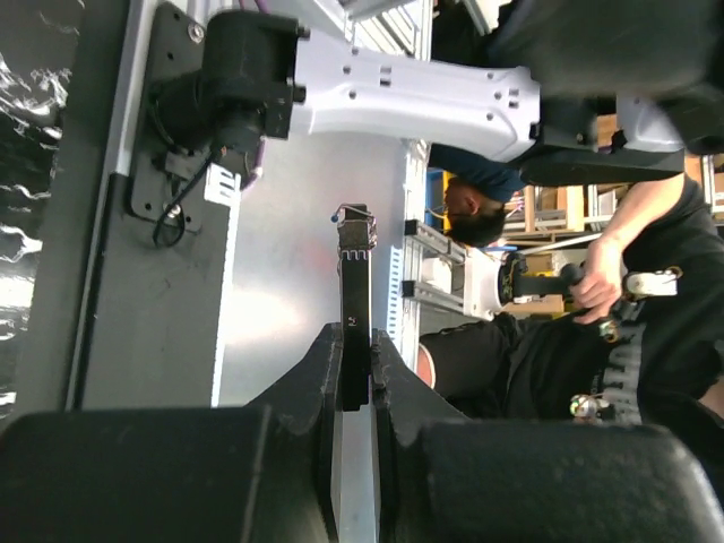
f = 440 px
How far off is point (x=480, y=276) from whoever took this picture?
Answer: Approximately 99.8 cm.
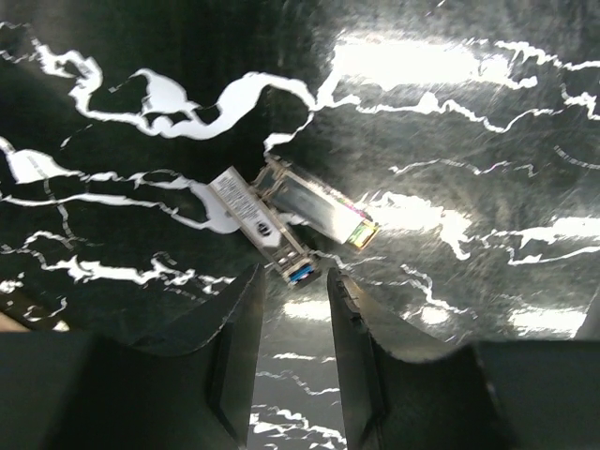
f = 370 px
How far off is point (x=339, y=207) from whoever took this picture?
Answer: Approximately 15.1 cm.
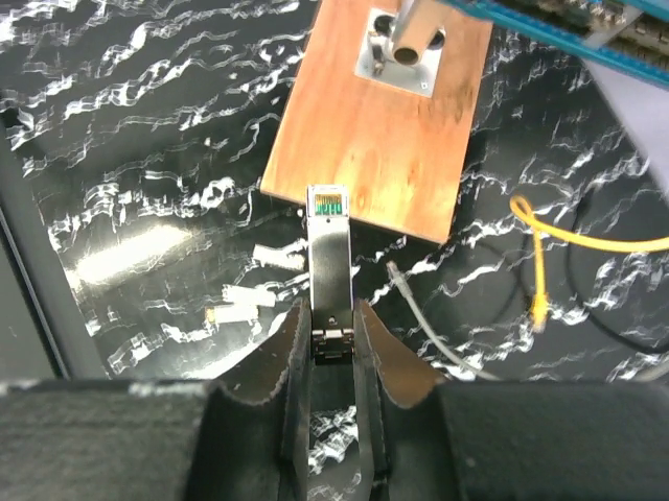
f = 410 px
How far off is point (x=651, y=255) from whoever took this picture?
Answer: Approximately 51.5 cm.
